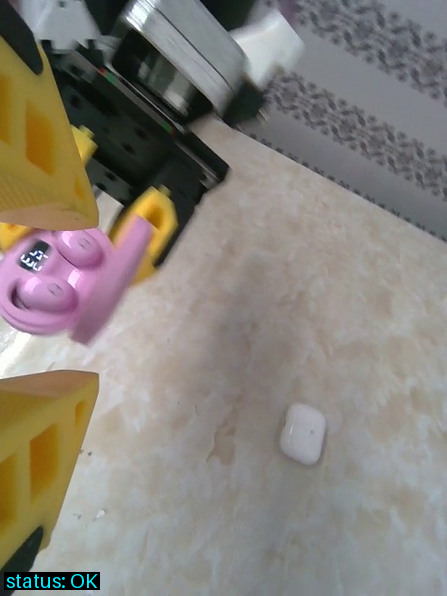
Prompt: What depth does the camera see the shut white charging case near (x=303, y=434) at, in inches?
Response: 15.1 inches

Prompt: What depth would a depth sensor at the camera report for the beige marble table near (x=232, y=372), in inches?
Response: 16.5 inches

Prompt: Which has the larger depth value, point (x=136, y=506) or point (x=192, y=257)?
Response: Point (x=192, y=257)

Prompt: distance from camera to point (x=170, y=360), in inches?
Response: 15.9 inches

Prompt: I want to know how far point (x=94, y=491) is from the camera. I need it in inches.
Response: 12.6 inches

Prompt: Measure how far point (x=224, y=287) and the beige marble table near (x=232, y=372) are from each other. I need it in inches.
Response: 4.6 inches

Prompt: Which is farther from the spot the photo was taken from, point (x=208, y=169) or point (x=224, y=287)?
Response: Point (x=224, y=287)

